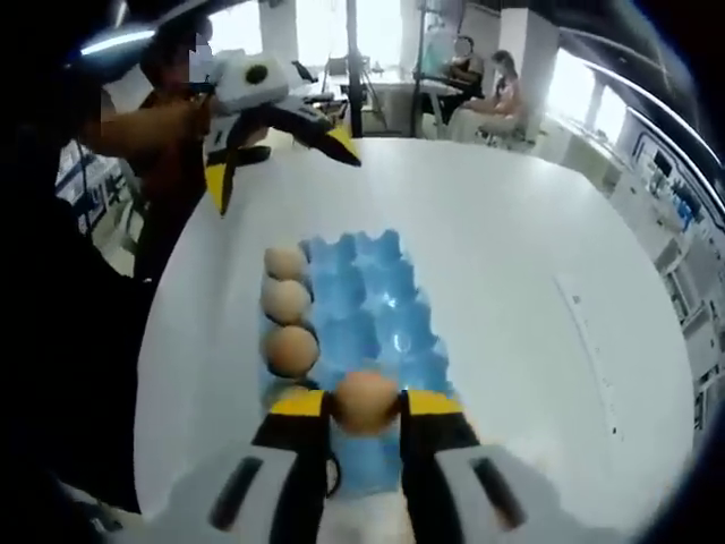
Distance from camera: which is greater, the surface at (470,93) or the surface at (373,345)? surface at (470,93)
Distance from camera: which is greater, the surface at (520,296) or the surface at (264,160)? surface at (264,160)
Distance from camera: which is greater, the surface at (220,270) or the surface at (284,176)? surface at (284,176)
